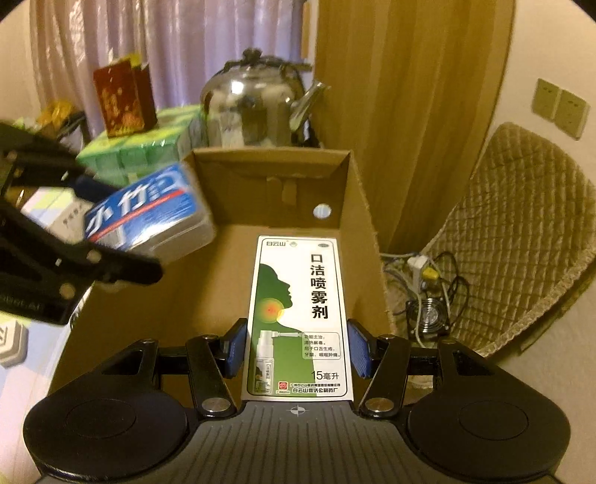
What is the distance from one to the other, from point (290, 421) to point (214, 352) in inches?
1.75

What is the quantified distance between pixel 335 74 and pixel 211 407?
60.5 centimetres

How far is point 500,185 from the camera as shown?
1.510 ft

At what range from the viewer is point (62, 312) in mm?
89

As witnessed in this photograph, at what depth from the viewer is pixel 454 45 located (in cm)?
37.3

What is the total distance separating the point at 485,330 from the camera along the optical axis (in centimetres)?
48.0

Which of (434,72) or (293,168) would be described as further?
(434,72)

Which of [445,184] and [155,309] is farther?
[445,184]

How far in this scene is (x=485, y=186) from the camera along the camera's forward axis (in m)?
0.511

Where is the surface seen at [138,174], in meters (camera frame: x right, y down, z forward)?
(-0.297, -0.162, 0.457)

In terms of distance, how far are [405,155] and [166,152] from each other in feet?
1.634

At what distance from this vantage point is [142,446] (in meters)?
0.040

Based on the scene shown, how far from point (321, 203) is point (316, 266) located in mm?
233

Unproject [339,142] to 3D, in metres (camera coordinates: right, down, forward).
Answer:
(0.099, -0.261, 0.582)

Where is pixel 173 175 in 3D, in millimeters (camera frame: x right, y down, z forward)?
(-68, -47, 142)

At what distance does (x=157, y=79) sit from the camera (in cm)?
105.0

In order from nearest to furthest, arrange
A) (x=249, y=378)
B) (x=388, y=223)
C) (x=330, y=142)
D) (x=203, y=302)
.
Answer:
1. (x=249, y=378)
2. (x=203, y=302)
3. (x=330, y=142)
4. (x=388, y=223)

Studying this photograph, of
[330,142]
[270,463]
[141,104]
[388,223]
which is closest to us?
[270,463]

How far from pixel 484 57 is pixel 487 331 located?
1.916ft

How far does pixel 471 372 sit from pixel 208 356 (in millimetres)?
82

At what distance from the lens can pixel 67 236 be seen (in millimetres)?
331

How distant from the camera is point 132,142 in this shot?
0.430m

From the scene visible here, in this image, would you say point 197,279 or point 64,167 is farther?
point 197,279
